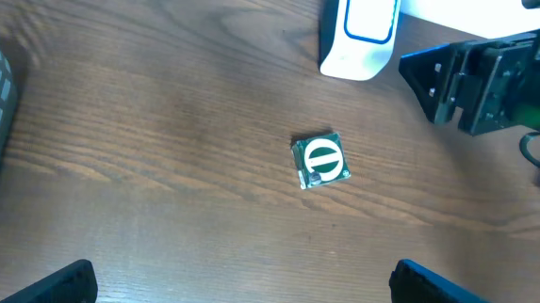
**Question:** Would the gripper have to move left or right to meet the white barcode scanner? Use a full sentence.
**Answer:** In this image, the white barcode scanner sits on the gripper's right.

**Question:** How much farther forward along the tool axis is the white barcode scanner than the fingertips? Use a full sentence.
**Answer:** The approach-axis offset between the TCP and the white barcode scanner is 37.4 centimeters.

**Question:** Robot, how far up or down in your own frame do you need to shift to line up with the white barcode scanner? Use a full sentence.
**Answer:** In gripper coordinates, the vertical delta from the gripper's pointing axis to the white barcode scanner is 7.0 centimeters up.

